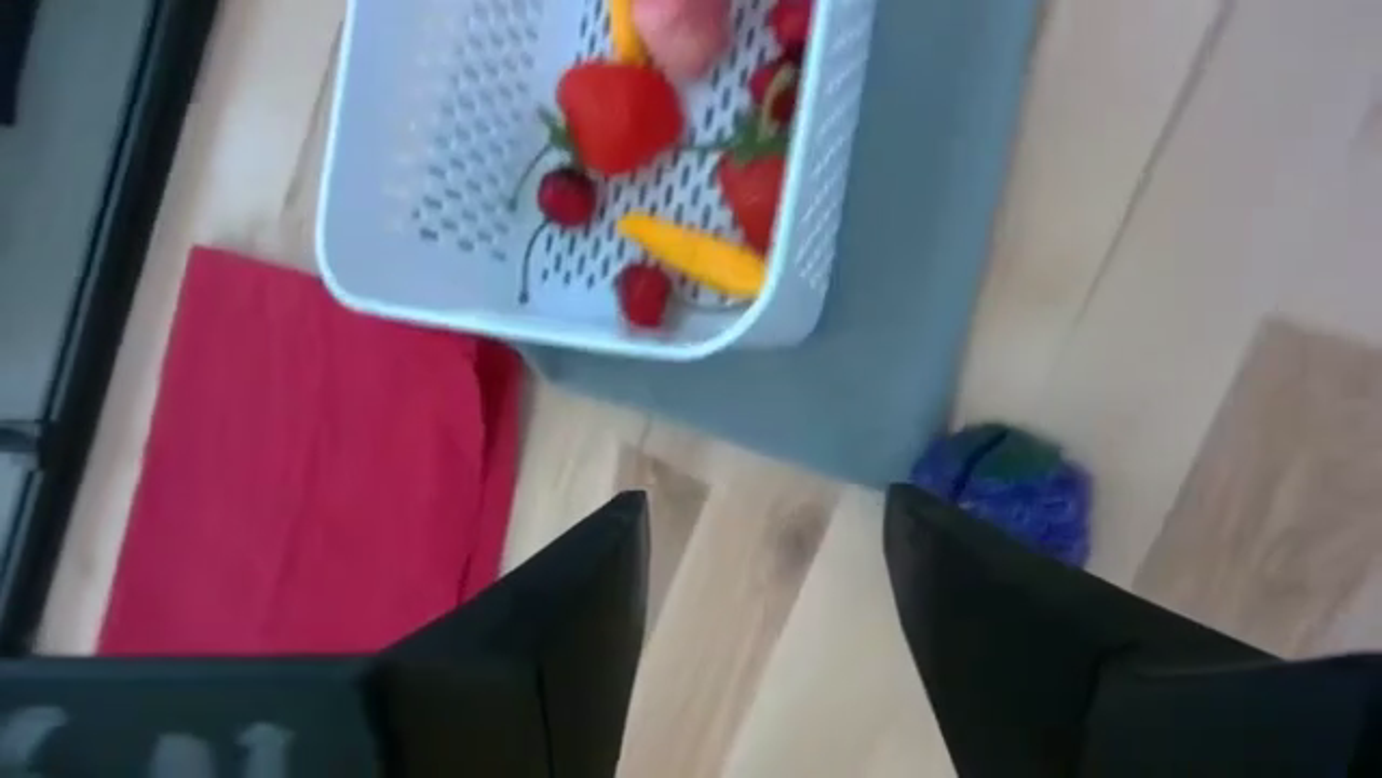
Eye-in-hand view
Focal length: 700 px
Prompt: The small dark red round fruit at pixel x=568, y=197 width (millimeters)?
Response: Around 22mm.

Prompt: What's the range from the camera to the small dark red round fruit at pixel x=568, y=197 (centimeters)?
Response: Around 26.1cm.

